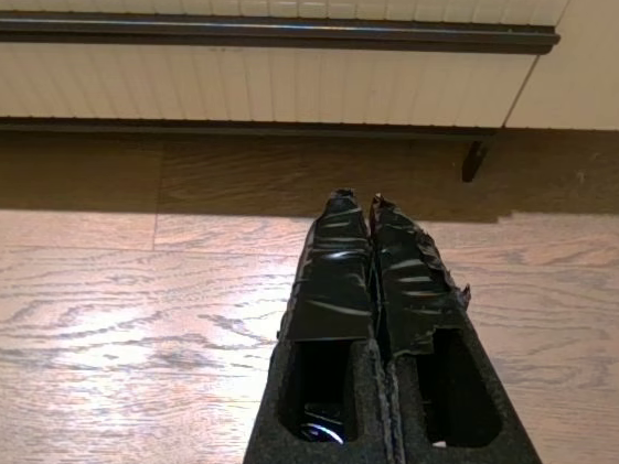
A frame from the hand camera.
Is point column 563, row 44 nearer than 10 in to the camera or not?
No
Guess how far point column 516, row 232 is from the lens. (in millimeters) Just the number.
764
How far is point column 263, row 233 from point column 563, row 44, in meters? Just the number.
0.351
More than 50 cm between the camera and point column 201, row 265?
Yes
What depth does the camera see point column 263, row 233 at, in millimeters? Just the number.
763
